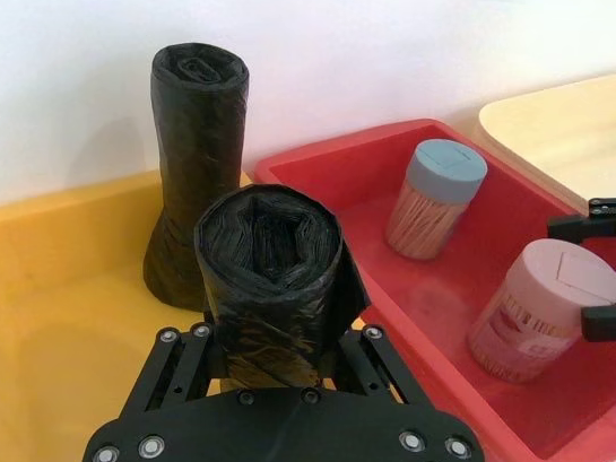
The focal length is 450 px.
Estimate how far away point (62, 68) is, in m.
0.235
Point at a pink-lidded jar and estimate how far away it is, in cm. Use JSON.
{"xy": [529, 324], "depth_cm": 24.8}
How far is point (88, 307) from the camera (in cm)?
30.5
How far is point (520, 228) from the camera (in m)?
0.336
